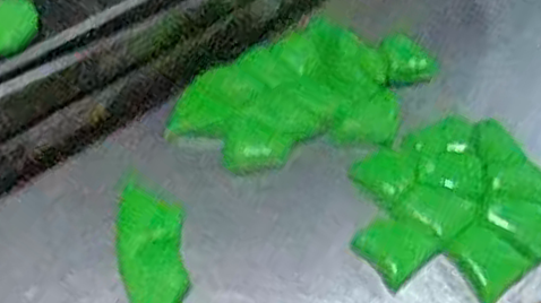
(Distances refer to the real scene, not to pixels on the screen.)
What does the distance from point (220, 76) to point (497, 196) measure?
242 mm

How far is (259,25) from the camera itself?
644 millimetres

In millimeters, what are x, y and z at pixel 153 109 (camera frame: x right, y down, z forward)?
(-95, -35, 632)

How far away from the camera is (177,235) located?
589 millimetres

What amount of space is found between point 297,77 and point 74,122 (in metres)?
0.18

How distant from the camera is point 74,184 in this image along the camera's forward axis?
61.1 cm

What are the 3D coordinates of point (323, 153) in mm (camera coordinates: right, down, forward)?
(42, 1, 612)

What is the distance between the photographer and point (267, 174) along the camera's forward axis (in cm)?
61.0

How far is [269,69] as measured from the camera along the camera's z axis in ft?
2.10

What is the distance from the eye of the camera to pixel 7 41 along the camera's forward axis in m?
0.62

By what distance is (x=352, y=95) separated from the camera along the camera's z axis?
0.63m

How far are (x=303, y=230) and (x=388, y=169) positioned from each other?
0.08 meters

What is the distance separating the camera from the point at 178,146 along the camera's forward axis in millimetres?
621

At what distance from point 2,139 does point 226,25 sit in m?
0.20

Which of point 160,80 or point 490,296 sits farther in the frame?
point 160,80

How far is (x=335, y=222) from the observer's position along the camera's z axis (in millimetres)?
594

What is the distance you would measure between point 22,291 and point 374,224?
265 millimetres

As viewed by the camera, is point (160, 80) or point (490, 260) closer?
point (490, 260)

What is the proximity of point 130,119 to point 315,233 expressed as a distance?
0.574ft

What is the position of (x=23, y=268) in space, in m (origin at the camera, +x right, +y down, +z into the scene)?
(-0.184, 0.086, 0.589)
